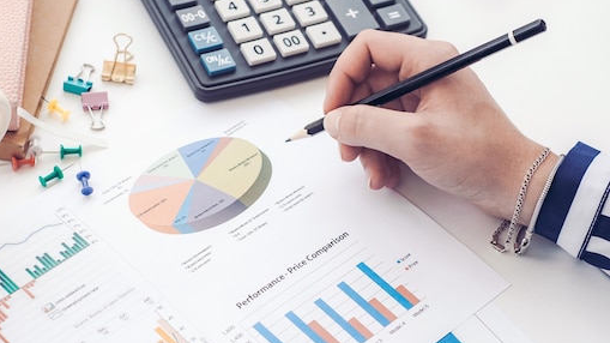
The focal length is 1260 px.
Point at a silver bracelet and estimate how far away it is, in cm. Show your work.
Position in the image: (517, 208)
Edge pixels: (497, 250), (544, 148)
Apparent span = sqrt((544 - 497)^2 + (250 - 148)^2) = 112 px
Actual span: about 6.7 cm
Depth = focal length * actual span / apparent span = 1260 * 6.7 / 112 = 75.4 cm
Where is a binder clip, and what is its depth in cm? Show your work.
Position in the image: (120, 62)
Edge pixels: (118, 82), (125, 34)
Apparent span = sqrt((125 - 118)^2 + (82 - 34)^2) = 49 px
Actual span: about 3.1 cm
Depth = focal length * actual span / apparent span = 1260 * 3.1 / 49 = 79.7 cm
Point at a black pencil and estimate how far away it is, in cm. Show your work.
Position in the image: (436, 72)
Edge pixels: (288, 139), (544, 22)
Apparent span = sqrt((544 - 288)^2 + (139 - 22)^2) = 281 px
Actual span: about 16.5 cm
Depth = focal length * actual span / apparent span = 1260 * 16.5 / 281 = 74.0 cm
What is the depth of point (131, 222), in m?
0.736
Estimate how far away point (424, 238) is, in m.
0.747
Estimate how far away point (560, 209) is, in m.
0.740
